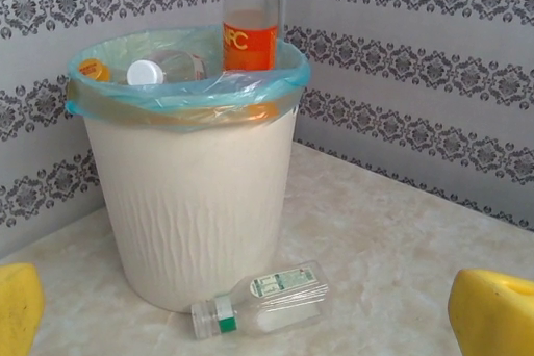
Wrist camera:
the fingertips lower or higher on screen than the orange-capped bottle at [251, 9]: Lower
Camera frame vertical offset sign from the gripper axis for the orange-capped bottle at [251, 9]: Up
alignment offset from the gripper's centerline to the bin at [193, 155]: Left: 0.05m, down: 0.12m
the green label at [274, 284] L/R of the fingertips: Right
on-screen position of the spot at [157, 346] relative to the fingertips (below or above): Below
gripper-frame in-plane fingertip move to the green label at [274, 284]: Right: 0.03m, down: 0.29m
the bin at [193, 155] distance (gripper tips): 0.31m
